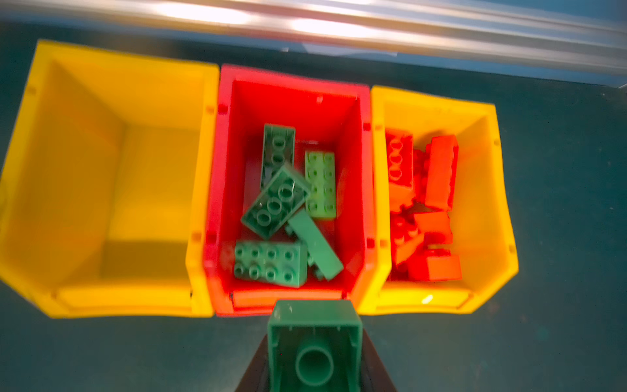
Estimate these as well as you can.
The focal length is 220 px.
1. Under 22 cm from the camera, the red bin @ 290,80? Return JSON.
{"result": true}
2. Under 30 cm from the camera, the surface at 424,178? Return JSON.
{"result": true}
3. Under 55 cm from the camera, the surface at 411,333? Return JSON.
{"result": true}
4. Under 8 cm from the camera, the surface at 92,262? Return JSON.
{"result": false}
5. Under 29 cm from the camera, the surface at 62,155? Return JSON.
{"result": true}
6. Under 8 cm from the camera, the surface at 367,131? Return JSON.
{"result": false}
